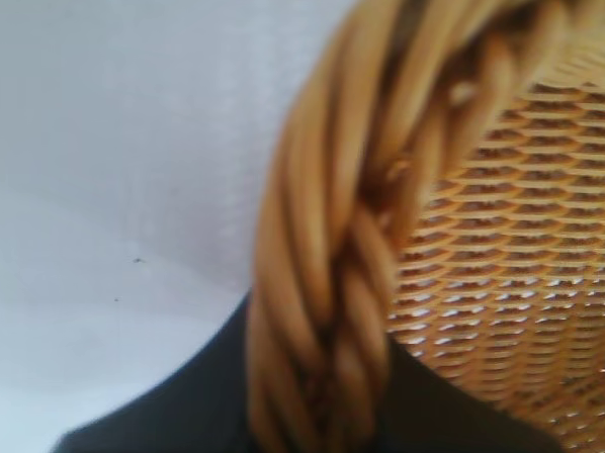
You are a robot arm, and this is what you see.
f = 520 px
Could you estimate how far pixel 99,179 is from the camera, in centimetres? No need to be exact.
About 17 centimetres.
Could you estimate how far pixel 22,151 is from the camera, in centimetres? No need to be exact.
About 16 centimetres.
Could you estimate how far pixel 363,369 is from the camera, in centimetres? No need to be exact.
About 8 centimetres.
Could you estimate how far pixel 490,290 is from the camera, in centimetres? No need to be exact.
About 18 centimetres.
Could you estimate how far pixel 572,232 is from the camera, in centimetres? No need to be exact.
About 18 centimetres.
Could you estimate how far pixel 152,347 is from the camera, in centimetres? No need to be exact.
About 20 centimetres.
